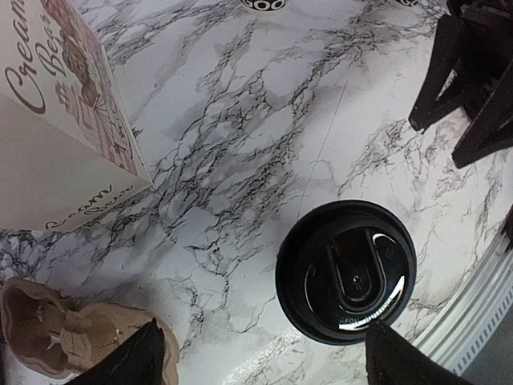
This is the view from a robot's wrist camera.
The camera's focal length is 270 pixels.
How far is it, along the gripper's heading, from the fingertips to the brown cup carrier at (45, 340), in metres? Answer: 0.06
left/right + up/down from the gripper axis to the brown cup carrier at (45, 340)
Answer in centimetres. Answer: 25 to the left, 15 down
